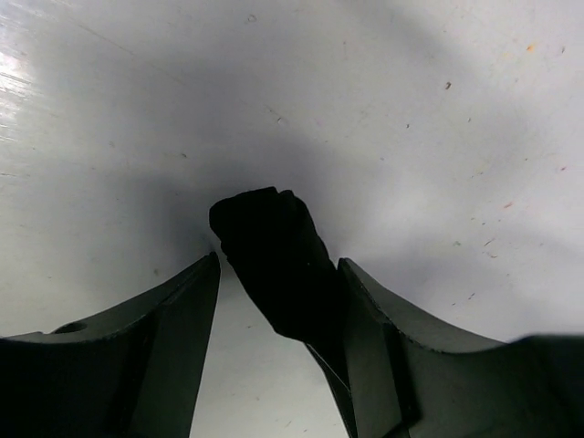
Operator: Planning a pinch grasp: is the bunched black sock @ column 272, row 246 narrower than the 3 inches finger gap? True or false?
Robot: true
